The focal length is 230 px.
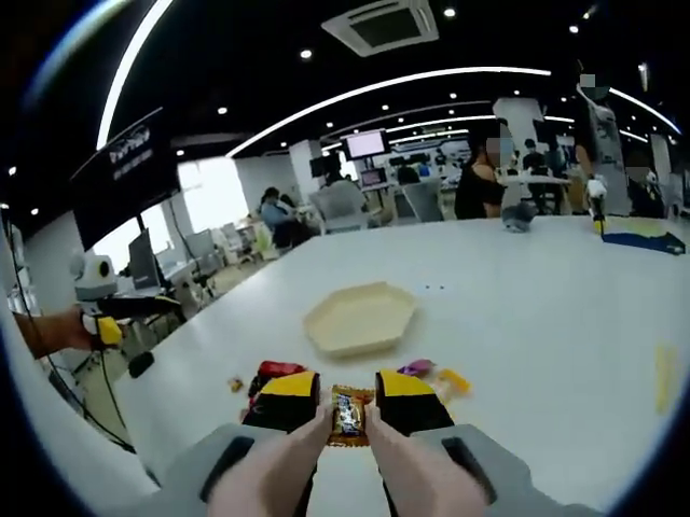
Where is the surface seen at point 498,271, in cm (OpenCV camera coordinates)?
(34.9, 1.2, 45.0)

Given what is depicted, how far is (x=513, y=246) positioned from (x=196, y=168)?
5683mm

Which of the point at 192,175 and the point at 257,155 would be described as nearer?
the point at 192,175

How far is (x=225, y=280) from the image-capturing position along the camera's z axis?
11.818 feet

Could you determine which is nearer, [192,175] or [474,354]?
[474,354]

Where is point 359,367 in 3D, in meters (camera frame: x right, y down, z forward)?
(0.016, 0.151, 0.318)

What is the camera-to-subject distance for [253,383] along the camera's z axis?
307 millimetres

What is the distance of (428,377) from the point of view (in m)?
0.259

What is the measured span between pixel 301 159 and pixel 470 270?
6199 mm

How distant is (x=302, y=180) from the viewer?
19.431ft

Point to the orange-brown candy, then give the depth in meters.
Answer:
[346, 414], 0.097 meters

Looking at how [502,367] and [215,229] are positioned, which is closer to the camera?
[502,367]

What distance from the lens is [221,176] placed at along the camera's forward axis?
458.4 cm

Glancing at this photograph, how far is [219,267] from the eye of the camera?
2.483 meters

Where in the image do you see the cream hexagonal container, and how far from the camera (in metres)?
[359,318], 0.431 metres

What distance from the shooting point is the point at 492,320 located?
32.3 cm

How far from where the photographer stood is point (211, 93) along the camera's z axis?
6.878 ft

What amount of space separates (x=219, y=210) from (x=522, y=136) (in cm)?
702.9

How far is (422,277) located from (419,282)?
0.025 meters
